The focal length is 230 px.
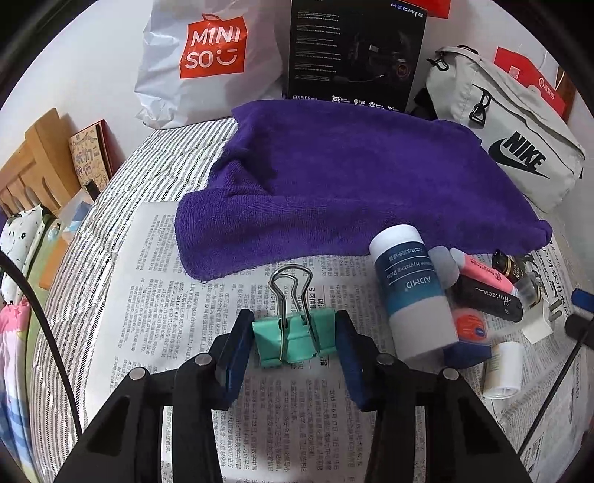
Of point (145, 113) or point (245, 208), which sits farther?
point (145, 113)

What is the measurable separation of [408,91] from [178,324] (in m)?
0.449

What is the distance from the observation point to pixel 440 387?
0.185 ft

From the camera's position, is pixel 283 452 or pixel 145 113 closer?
pixel 283 452

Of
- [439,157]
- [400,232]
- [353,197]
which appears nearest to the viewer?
[400,232]

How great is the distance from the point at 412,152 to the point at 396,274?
0.216 m

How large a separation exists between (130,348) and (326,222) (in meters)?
0.147

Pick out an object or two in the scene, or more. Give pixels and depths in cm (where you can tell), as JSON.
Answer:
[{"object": "Miniso bag", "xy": [208, 55]}, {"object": "purple towel", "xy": [353, 185], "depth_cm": 19.0}, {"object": "black tube", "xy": [489, 299]}, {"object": "newspaper", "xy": [156, 297], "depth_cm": 12.9}, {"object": "grey Nike bag", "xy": [512, 137]}, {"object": "black headset box", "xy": [356, 51]}]

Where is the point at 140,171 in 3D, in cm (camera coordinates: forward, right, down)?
(21.7, -18.6, -10.6)

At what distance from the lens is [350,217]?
0.434 ft

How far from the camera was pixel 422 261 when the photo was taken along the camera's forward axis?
111 mm

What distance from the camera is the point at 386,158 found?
22.4 centimetres

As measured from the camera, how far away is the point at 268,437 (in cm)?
8.7

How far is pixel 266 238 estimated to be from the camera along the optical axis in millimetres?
137

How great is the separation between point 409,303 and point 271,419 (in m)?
0.090

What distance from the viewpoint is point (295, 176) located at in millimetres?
193

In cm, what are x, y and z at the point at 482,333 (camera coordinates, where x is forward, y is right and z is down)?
(9.9, 11.6, 4.6)

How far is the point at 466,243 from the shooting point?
0.146m
